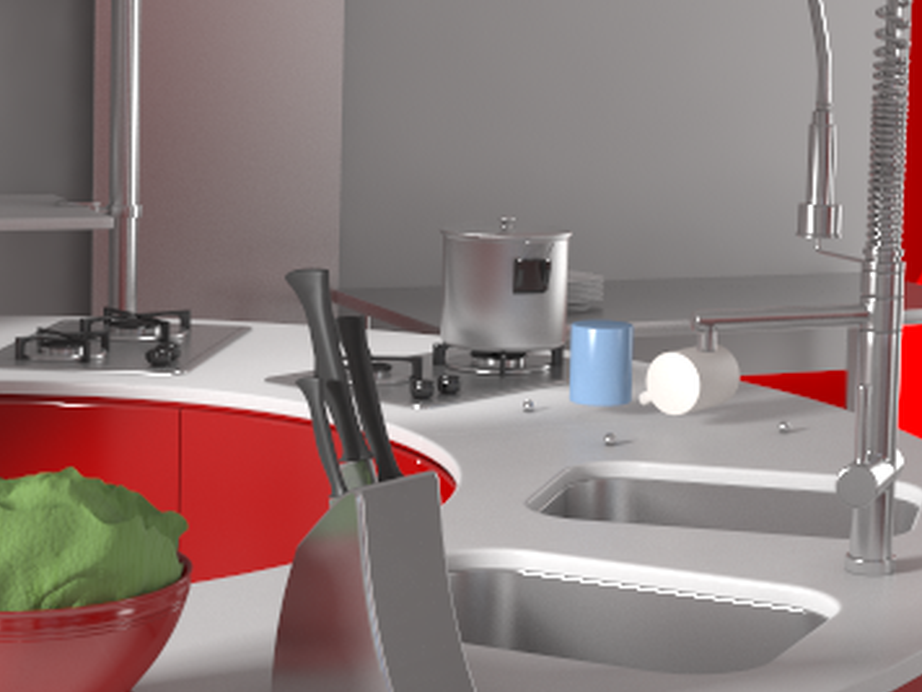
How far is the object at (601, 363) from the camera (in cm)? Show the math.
Edges: (600, 319), (600, 406)
Real size ≈ 11.3 cm
Apparent size = 406 - 319 = 87 px
Focal length ≈ 2300 px
Distance = focal length * real size / apparent size = 2300 * 11.3 / 87 = 298.7 cm
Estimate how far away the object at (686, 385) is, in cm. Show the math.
Edges: (645, 385), (740, 377)
Real size ≈ 12.1 cm
Apparent size = sqrt((740 - 645)^2 + (385 - 377)^2) = 95 px
Distance = focal length * real size / apparent size = 2300 * 12.1 / 95 = 292.9 cm
